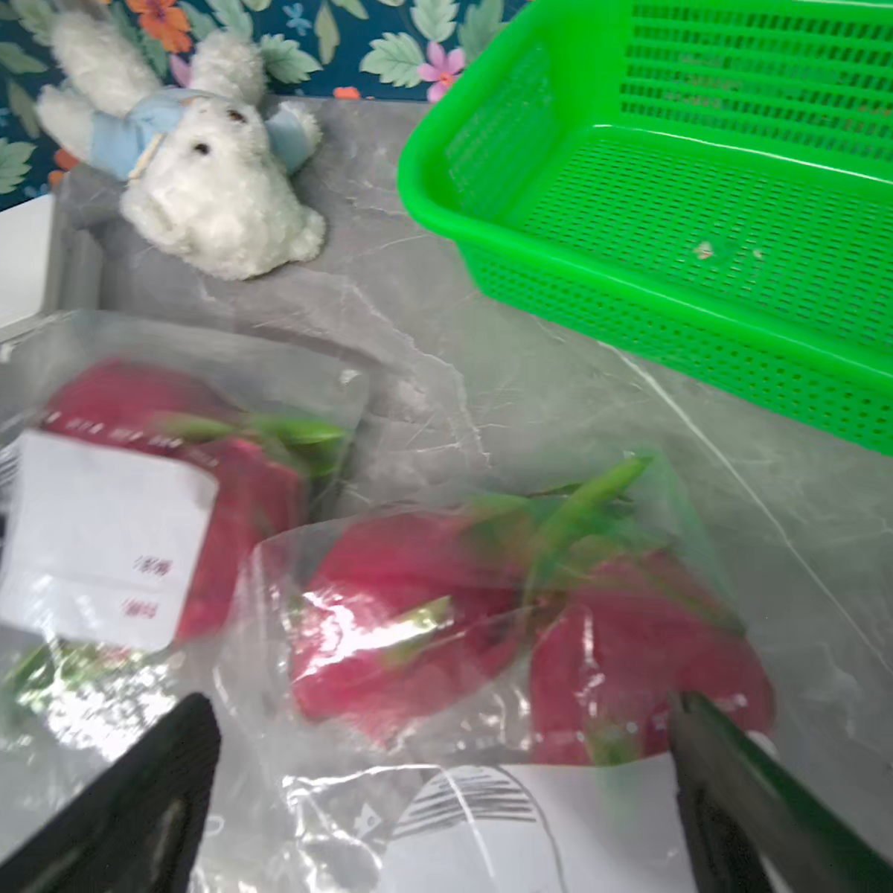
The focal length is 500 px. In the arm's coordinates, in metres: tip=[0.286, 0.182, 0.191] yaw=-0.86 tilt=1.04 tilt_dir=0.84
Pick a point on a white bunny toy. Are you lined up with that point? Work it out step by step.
White bunny toy: pixel (208, 162)
Going straight down, the gripper lands at: (504, 755)
Offset right in the image ≈ -0.182 m
Offset up in the image ≈ 0.351 m
Image right, in the arm's axes = (cos(yaw), sin(yaw)) = (cos(-0.86), sin(-0.86)) = (0.652, -0.758)
Image up, in the arm's axes = (-sin(yaw), cos(yaw)) = (0.758, 0.652)
Move = offset right · image right + offset up · image up = -0.182 · (0.652, -0.758) + 0.351 · (0.758, 0.652) = (0.147, 0.367) m
New position = tip + move = (0.286, 0.182) + (0.147, 0.367) = (0.433, 0.549) m
Length of the move = √(0.147² + 0.367²) = 0.395 m
Lined up (within 0.02 m)? 0.395 ≥ 0.02, so no
